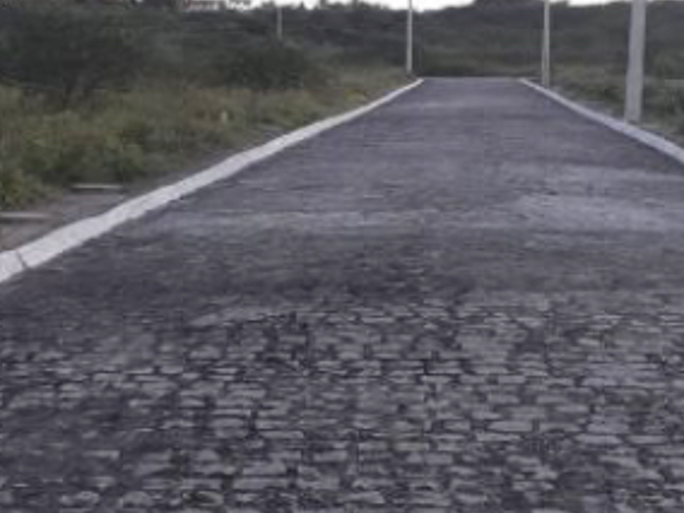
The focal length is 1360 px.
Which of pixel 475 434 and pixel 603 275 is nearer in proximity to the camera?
pixel 475 434

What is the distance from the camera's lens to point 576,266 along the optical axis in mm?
10176

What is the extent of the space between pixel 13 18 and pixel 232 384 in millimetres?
22137

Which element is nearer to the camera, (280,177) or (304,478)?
(304,478)

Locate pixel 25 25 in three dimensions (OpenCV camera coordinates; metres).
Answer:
(-6.13, -4.46, 26.69)

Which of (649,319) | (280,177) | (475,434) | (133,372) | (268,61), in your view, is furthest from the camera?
(268,61)

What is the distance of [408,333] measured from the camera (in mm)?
7647

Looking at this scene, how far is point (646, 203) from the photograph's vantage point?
14623 millimetres

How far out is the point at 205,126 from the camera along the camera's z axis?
2247cm

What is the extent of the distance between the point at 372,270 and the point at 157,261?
1791mm

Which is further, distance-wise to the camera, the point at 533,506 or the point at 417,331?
the point at 417,331

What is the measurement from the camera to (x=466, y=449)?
5378 millimetres

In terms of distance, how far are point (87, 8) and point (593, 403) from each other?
24.1 metres

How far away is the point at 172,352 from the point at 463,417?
195cm

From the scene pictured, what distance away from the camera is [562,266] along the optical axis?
1016cm

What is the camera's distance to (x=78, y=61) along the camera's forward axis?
2674 centimetres

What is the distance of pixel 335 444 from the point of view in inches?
215

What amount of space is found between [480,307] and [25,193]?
6710 millimetres

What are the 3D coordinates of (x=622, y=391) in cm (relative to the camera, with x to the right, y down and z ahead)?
(132, 63, 635)

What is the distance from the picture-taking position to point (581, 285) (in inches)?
367

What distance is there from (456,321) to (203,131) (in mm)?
14366

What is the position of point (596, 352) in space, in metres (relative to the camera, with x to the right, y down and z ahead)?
(1.35, 0.51, 7.18)

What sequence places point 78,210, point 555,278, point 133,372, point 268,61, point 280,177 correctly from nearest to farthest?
point 133,372, point 555,278, point 78,210, point 280,177, point 268,61
